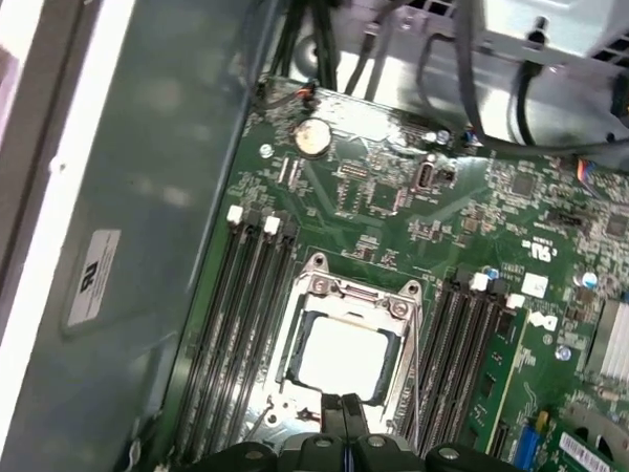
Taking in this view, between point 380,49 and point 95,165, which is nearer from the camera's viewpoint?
point 95,165

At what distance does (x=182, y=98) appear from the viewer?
0.503 ft

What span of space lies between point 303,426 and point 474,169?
0.175 meters

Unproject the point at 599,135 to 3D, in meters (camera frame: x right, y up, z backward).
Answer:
(0.172, 0.061, -0.247)

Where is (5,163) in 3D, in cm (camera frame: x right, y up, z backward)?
(-6.6, 1.6, -8.8)

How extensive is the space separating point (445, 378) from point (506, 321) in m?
0.047

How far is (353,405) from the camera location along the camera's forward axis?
0.143 m

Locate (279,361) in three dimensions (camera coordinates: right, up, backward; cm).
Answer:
(-2.0, -7.1, -23.3)

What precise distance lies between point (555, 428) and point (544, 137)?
0.164 m

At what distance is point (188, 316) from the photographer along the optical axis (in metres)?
0.241

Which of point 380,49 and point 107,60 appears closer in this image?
point 107,60

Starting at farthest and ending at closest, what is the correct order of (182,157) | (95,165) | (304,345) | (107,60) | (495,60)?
(495,60) → (304,345) → (182,157) → (95,165) → (107,60)

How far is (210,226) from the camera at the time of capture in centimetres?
23.3

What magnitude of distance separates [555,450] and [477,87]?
0.672 feet

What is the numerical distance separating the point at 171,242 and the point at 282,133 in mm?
93

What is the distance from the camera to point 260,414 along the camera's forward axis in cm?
23.6

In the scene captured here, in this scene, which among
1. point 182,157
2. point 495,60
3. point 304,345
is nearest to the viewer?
point 182,157

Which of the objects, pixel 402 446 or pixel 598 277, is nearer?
pixel 402 446

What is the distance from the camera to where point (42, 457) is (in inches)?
5.12

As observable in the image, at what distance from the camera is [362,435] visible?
0.113m

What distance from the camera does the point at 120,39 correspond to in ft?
0.295

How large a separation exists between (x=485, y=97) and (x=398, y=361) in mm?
165

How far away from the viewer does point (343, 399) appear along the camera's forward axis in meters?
0.150
